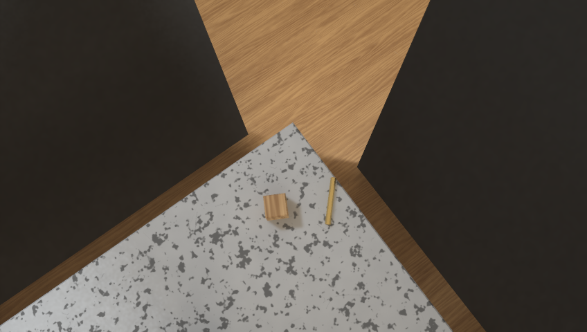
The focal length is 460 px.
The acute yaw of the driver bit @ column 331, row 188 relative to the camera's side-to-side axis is 82°.
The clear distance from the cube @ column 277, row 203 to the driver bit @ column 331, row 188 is 0.049 meters.
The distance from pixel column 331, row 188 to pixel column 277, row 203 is 0.079 meters.
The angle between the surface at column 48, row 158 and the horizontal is 90°.
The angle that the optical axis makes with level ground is 76°.
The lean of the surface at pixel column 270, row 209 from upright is 90°.
